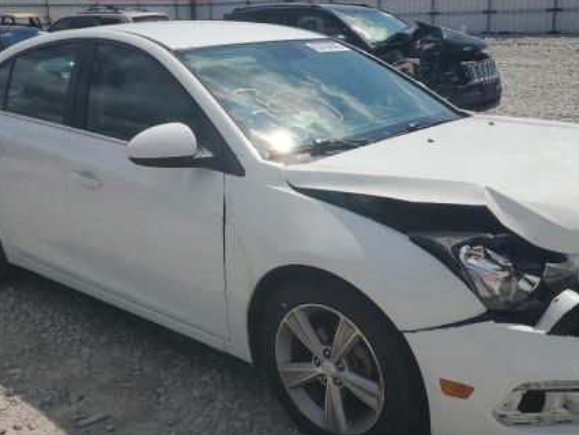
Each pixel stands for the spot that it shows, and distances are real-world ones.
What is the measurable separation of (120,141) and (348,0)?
33.2 m

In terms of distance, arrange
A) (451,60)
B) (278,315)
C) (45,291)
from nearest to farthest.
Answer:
(278,315), (45,291), (451,60)

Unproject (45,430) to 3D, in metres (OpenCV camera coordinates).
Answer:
(-1.12, 0.98, 3.14)

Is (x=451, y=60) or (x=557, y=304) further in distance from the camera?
(x=451, y=60)

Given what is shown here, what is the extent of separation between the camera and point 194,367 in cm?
364

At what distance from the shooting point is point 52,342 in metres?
3.95

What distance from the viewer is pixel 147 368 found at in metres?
3.65

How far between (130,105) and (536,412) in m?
2.36

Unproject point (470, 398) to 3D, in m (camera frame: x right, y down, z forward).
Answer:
(0.63, 0.63, 2.41)

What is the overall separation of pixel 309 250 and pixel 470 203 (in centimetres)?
62

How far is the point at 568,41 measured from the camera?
85.3 feet

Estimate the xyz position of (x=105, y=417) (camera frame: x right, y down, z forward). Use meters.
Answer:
(-0.86, 0.94, 3.21)

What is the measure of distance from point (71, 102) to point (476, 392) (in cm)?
262

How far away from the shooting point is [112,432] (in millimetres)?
3097

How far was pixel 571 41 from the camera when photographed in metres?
25.9

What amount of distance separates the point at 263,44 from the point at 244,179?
112cm

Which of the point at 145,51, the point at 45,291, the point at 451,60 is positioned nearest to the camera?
the point at 145,51

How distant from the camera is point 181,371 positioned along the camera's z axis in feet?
11.8

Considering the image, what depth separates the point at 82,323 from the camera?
416 cm

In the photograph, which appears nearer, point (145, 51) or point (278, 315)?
point (278, 315)

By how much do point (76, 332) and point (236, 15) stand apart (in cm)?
664

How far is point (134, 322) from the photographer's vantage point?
415cm

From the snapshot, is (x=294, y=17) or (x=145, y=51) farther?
(x=294, y=17)
